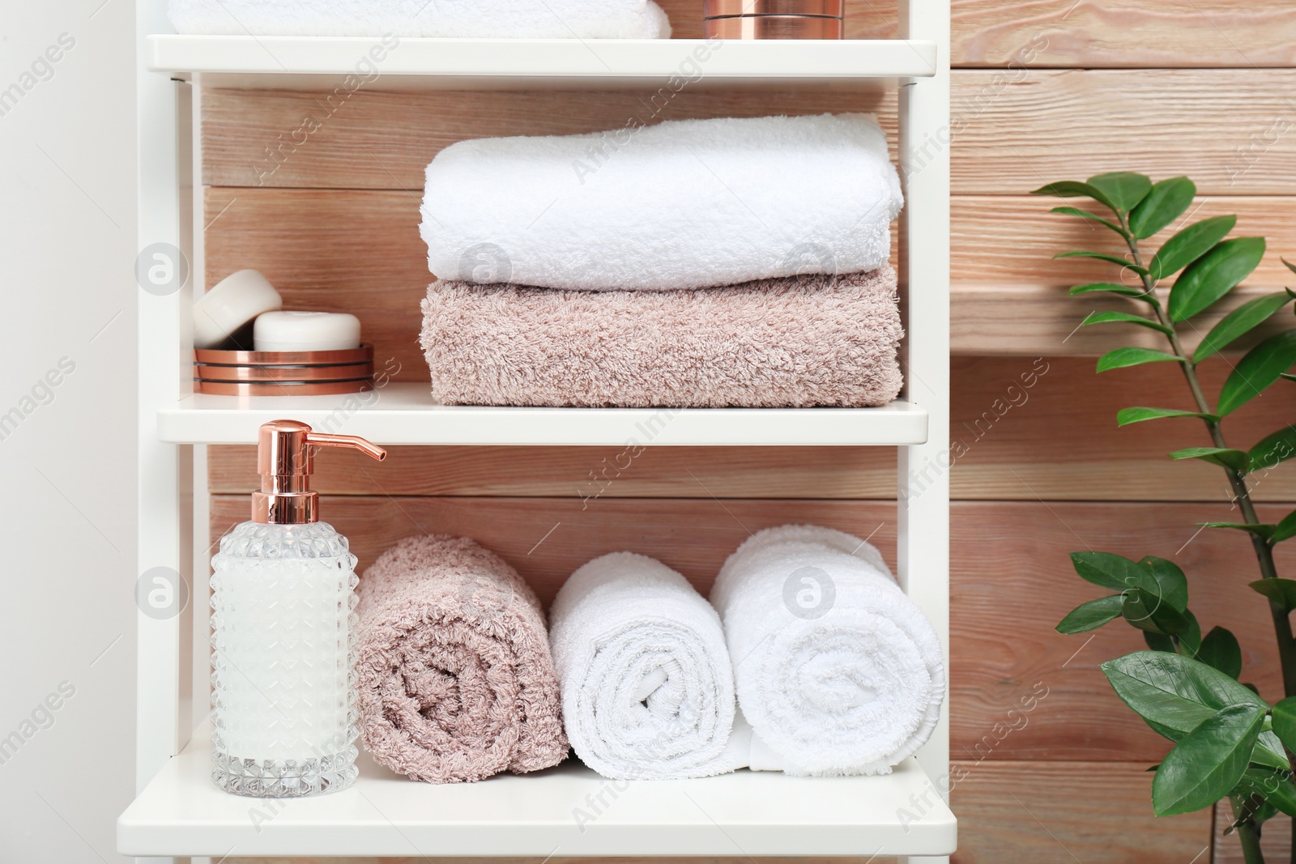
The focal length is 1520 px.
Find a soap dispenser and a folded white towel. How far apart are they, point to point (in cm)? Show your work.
Soap dispenser: pixel (284, 632), depth ≈ 76.7 cm
Folded white towel: pixel (664, 203), depth ≈ 78.9 cm
Gap across the image ≈ 29.1 cm
Depth gap = 78.9 - 76.7 = 2.2 cm
Straight-line distance = √(gap across the image² + depth gap²) = √(29.1² + 2.2²) = 29.2 cm
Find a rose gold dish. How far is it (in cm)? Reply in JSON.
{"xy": [283, 358], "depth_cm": 84.7}
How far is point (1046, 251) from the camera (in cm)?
95.9
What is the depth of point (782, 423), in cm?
78.7
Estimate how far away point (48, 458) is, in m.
0.972
